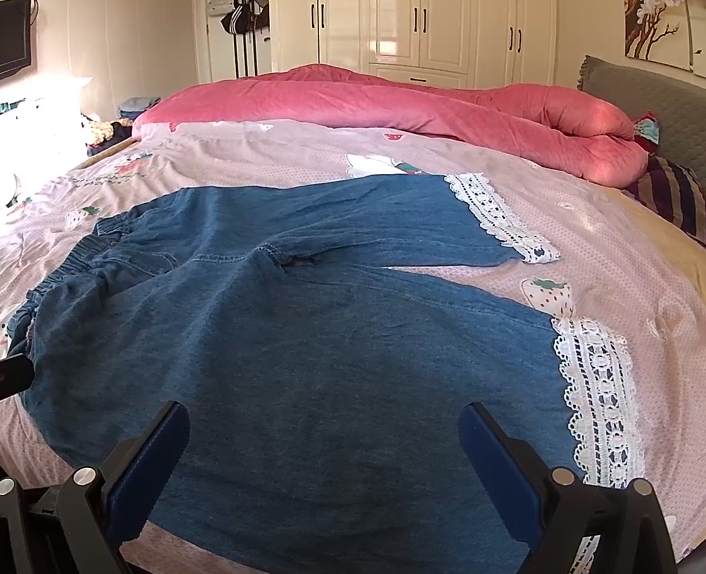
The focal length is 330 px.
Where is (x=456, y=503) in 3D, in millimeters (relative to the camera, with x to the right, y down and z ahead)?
(52, 101, 127)

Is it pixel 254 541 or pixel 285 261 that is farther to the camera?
pixel 285 261

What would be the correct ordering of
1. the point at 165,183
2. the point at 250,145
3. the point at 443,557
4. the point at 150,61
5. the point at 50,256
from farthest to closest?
the point at 150,61, the point at 250,145, the point at 165,183, the point at 50,256, the point at 443,557

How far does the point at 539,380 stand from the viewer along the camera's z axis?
6.78 inches

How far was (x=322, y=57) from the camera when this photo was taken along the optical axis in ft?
7.332

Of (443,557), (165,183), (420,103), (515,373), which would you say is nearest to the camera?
(443,557)

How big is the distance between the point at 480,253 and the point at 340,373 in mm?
196

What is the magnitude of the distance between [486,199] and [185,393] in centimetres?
40.6

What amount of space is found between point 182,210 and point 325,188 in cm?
17.5

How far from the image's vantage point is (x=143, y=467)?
6.3 centimetres

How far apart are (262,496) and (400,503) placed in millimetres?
64

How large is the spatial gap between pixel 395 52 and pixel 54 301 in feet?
9.217

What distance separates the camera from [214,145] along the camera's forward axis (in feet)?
1.985

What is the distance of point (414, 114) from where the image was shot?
2.253 ft

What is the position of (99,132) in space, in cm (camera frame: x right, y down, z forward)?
(-137.8, -90.9, 130.1)

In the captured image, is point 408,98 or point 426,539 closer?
point 426,539

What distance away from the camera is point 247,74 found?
2812 mm

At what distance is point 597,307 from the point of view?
24.4cm

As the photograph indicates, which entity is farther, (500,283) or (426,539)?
(500,283)

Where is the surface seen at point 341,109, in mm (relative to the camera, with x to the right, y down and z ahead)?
(-20, -420, 702)

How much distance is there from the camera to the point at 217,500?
12.2 cm

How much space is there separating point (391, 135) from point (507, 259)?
17.68 inches

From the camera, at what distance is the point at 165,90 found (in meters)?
2.306
